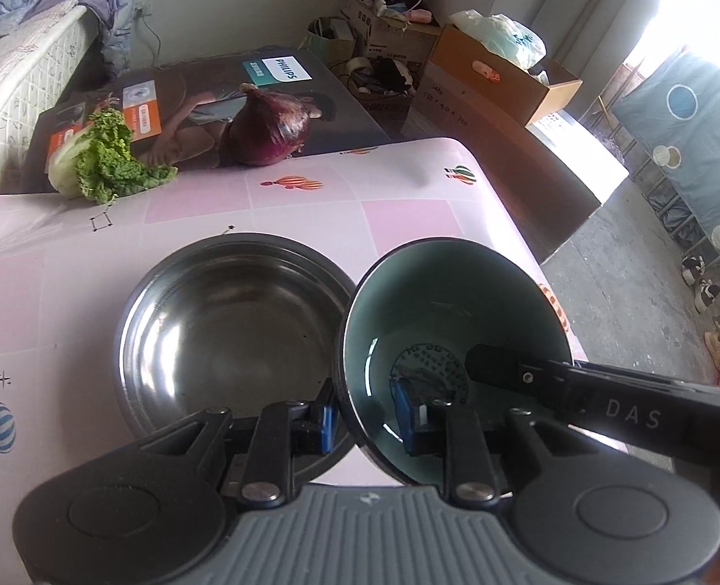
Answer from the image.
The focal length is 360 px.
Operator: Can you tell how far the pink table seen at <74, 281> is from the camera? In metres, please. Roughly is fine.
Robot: Its depth is about 0.24 metres.
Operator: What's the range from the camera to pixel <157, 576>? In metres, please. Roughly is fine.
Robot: Looks like 0.03 metres.
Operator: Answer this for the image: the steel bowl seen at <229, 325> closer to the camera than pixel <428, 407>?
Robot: no
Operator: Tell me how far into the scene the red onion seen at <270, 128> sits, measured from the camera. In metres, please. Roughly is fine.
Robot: 0.36 metres from the camera.
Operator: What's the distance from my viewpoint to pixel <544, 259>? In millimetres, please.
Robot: Depth: 847 millimetres.
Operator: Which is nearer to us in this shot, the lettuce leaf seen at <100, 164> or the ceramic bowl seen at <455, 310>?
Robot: Pretty sure it's the ceramic bowl.
